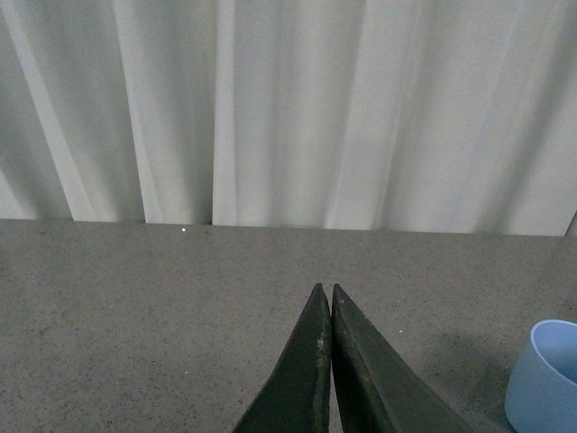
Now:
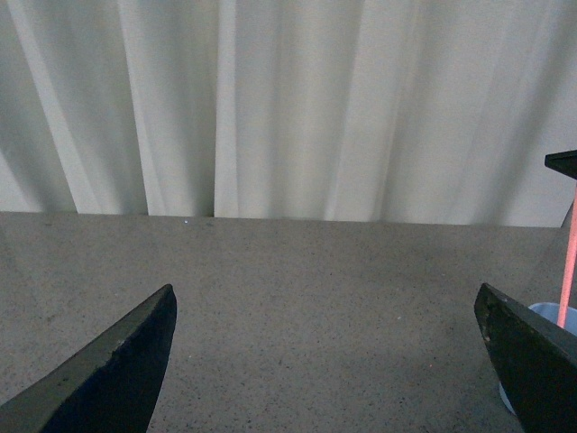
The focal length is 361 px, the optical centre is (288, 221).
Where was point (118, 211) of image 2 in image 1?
[115, 219]
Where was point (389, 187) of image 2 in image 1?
[390, 194]
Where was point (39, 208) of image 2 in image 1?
[33, 216]
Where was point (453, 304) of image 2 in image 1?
[455, 316]
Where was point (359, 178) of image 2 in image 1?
[359, 185]
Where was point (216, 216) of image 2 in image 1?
[215, 224]
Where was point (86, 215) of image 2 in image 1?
[81, 222]
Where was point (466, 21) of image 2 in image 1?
[470, 27]
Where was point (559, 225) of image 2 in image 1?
[563, 234]
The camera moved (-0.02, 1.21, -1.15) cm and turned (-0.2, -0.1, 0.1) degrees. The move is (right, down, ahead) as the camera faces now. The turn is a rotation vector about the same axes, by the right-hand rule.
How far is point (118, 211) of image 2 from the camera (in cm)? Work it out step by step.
Same point in image 1: (115, 219)
Lens distortion: small
Corrected for the turn = (115, 219) rotated by (0.2, 0.1, -0.1) degrees = (116, 218)
Disparity in y = 218 − 211 = 7 px, too small to triangulate
Depth ≈ 68.4 cm
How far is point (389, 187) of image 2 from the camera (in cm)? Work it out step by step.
Same point in image 1: (390, 194)
Lens distortion: small
Corrected for the turn = (390, 194) rotated by (0.2, 0.1, -0.1) degrees = (391, 193)
Disparity in y = 193 − 187 = 6 px, too small to triangulate
Depth ≈ 65.2 cm
